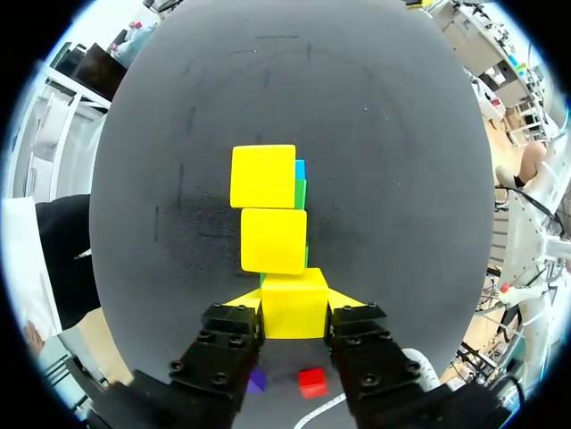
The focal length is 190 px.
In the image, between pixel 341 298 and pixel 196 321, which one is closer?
pixel 341 298

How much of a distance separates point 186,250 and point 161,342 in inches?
6.52

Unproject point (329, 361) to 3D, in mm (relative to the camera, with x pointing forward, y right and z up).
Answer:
(181, 44, -178)

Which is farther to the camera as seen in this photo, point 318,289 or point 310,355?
point 310,355

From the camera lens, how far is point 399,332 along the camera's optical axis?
0.182m

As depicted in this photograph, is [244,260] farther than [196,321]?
No

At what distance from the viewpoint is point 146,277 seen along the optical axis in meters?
0.172

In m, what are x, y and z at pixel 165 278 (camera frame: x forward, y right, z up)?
(0.172, -0.149, -0.069)

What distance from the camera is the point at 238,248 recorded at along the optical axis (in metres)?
0.174

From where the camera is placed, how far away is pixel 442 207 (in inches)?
7.00

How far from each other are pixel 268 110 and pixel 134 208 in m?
0.197

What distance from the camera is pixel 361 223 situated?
0.176m

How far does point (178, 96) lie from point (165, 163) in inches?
3.55

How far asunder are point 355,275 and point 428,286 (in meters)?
0.111

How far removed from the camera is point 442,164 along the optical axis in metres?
0.176

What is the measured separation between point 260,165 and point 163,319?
0.773ft

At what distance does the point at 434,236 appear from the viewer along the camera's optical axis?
179 mm

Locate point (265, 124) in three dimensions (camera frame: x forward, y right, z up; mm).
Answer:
(171, -29, 94)

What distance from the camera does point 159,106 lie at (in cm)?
16.5

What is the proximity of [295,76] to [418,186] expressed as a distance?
0.187m

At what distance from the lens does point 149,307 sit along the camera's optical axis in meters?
0.172
